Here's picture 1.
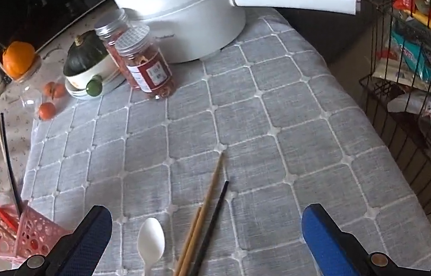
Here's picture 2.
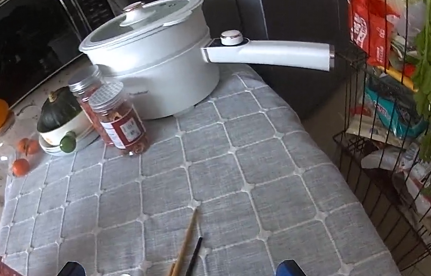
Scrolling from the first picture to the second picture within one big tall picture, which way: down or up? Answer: up
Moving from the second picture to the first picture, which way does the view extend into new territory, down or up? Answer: down
